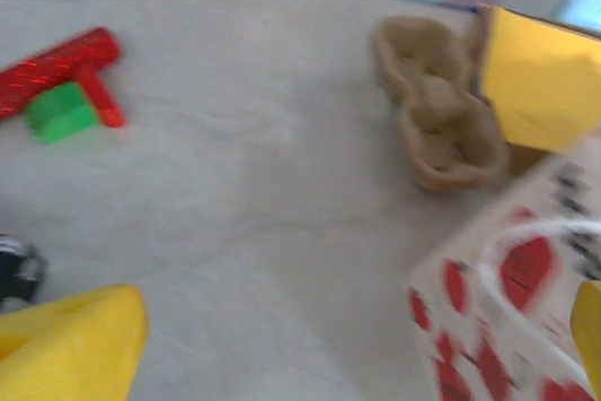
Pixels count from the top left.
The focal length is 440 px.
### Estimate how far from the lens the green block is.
Roughly 39.5 centimeters from the viewpoint.

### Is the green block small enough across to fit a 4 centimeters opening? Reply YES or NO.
NO

